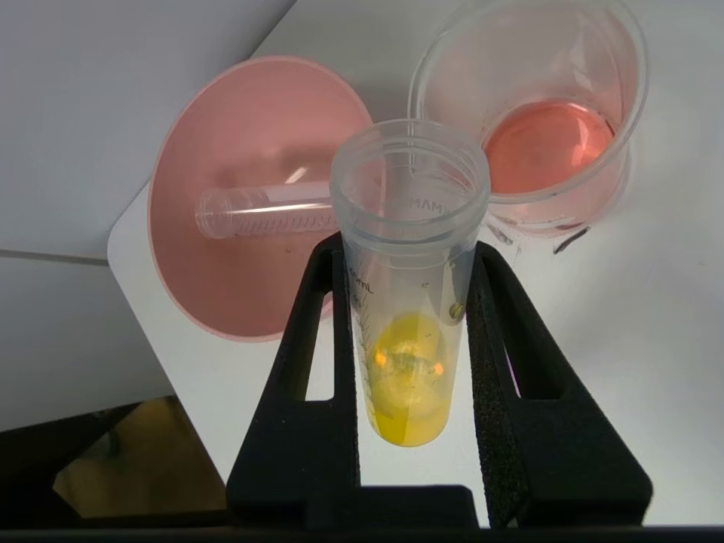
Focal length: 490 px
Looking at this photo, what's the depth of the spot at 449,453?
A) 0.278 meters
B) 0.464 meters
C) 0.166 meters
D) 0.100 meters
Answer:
A)
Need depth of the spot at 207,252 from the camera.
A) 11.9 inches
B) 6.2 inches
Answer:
A)
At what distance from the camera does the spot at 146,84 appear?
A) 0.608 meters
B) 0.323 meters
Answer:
B)
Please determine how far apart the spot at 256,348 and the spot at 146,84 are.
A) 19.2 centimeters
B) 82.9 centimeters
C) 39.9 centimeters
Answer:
A)
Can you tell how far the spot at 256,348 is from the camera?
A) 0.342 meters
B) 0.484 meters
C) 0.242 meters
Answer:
A)
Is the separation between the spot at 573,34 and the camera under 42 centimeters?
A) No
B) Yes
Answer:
B)
